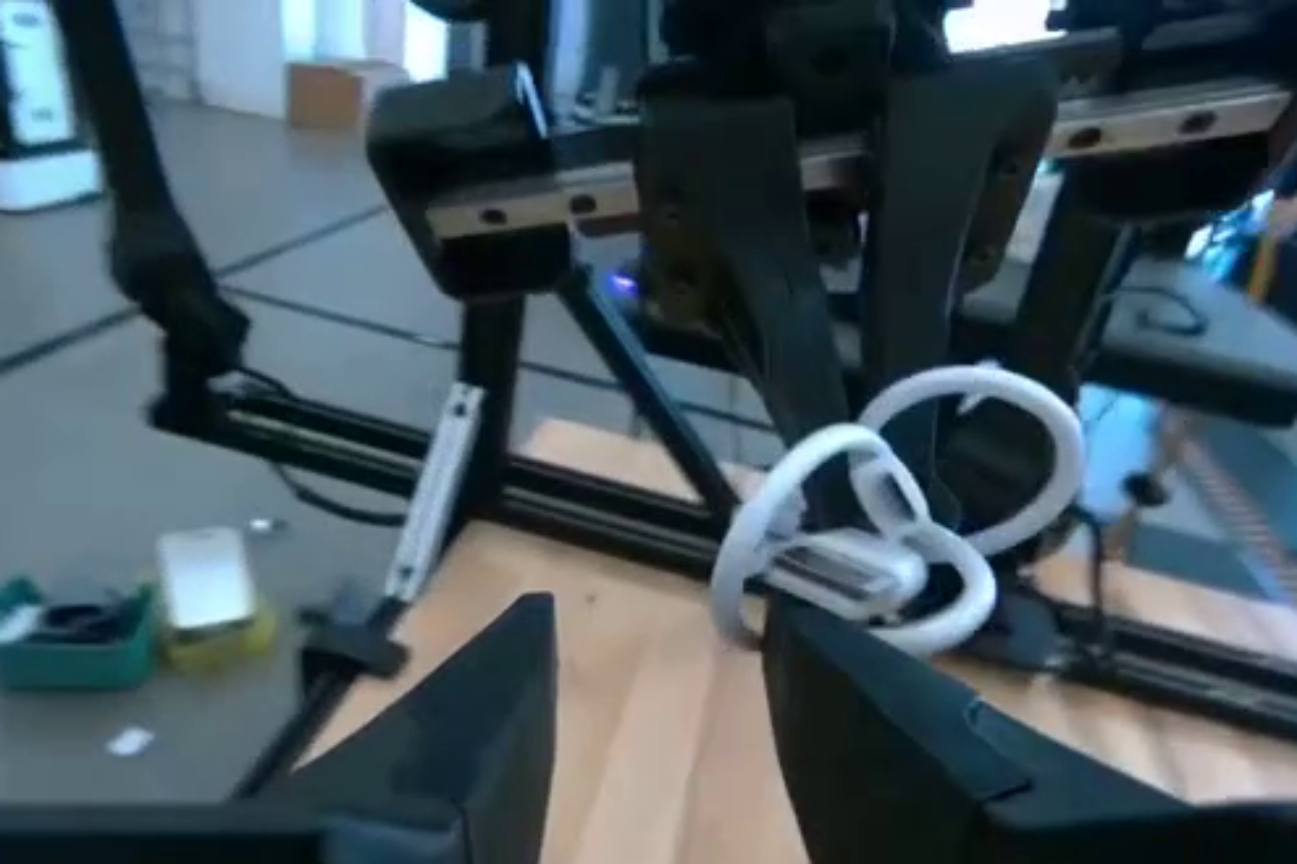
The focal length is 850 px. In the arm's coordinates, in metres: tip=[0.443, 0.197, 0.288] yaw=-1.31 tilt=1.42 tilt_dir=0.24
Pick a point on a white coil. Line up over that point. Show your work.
White coil: pixel (886, 513)
Going straight down, the gripper lands: below the picture
Error right in the picture ≈ 0.040 m
Error up in the picture ≈ 0.037 m
Picture right, in the arm's axes = (cos(yaw), sin(yaw)) = (cos(-1.31), sin(-1.31)) = (0.258, -0.966)
Picture up, in the arm's axes = (-sin(yaw), cos(yaw)) = (0.966, 0.258)
Move = error right × picture right + error up × picture up = 0.040 × (0.258, -0.966) + 0.037 × (0.966, 0.258) = (0.046, -0.029) m
Target = tip + move = (0.443, 0.197) + (0.046, -0.029) = (0.489, 0.168) m
Length of the move = √(0.046² + (-0.029)²) = 0.054 m
Lined up before moving (within 0.02 m)? 0.054 ≥ 0.02, so no
